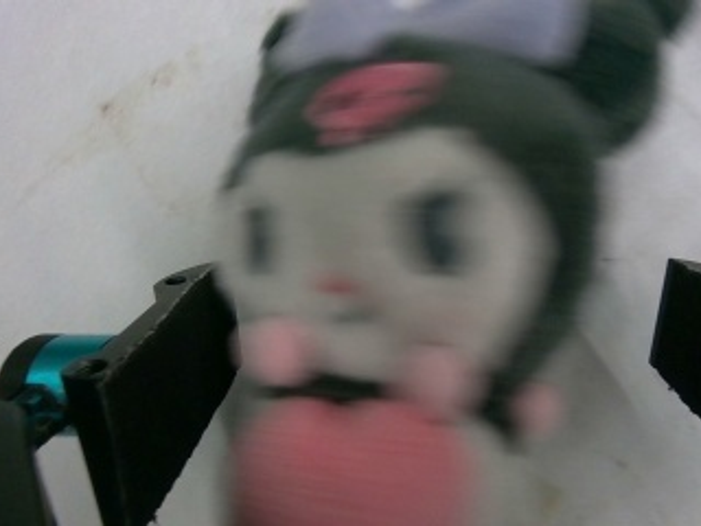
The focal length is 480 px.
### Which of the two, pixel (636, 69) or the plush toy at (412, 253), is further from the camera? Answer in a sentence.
Pixel (636, 69) is further.

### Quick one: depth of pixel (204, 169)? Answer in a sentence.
Its depth is about 128 mm.

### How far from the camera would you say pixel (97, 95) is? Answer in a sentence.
Pixel (97, 95) sits about 139 mm away.

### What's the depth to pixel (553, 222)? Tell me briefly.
Around 63 mm.

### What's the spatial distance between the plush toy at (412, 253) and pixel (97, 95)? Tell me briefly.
120 mm

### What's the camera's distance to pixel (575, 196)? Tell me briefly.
Roughly 64 mm from the viewpoint.

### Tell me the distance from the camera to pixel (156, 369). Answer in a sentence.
That's 71 mm.

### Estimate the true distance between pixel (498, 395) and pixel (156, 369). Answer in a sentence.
It comes to 48 mm.

